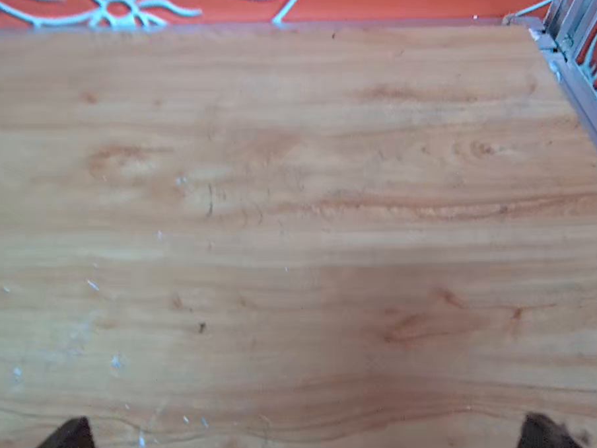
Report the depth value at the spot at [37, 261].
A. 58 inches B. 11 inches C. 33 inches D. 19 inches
B.
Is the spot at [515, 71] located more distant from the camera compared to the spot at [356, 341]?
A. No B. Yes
B.
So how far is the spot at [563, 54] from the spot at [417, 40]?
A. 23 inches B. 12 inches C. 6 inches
C.
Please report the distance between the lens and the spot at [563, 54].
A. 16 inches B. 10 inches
A.
